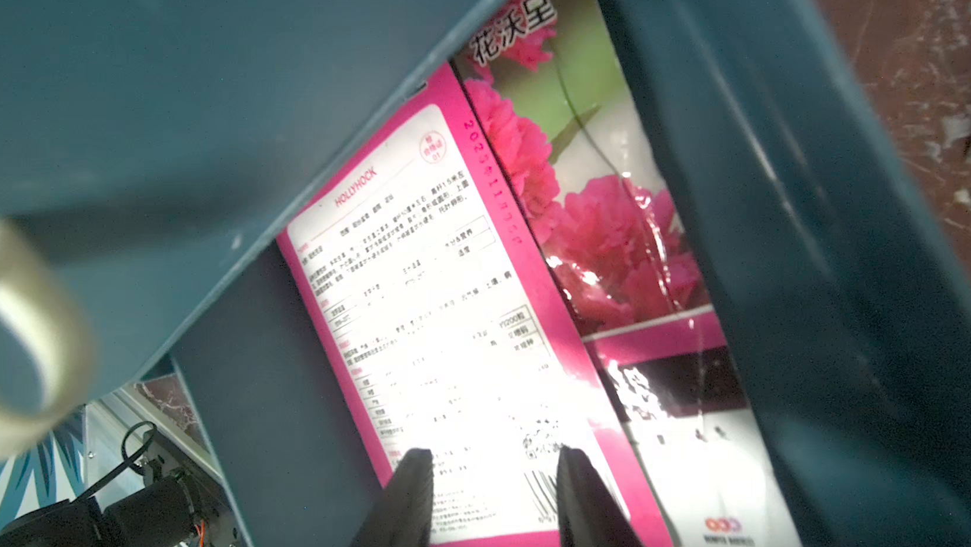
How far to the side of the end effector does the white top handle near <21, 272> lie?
Left by 54 millimeters.
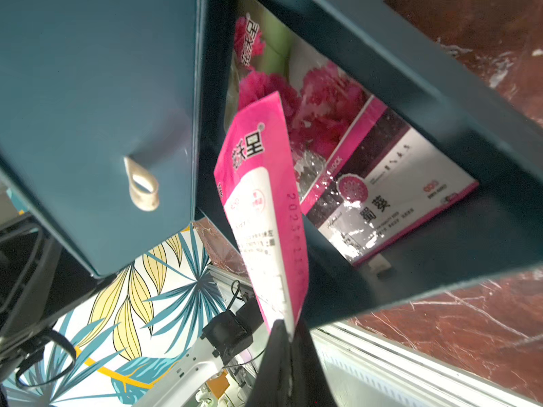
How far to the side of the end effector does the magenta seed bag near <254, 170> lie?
Left by 15 millimeters.
